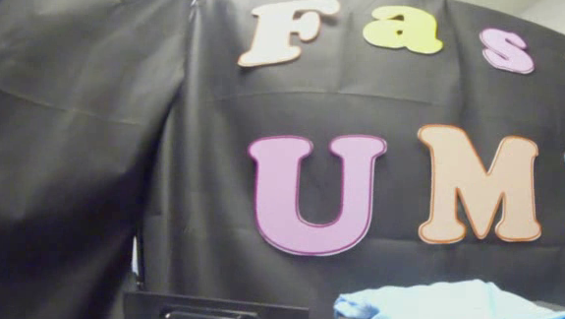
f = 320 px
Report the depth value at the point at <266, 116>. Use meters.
roughly 0.778 m
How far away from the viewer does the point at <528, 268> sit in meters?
roughly 0.545 m
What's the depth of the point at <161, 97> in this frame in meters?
roughly 0.765 m
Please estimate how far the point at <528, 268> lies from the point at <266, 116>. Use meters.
roughly 0.755 m
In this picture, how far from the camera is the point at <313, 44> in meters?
roughly 0.841 m
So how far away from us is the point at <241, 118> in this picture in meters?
roughly 0.789 m
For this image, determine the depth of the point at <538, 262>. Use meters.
roughly 0.545 m
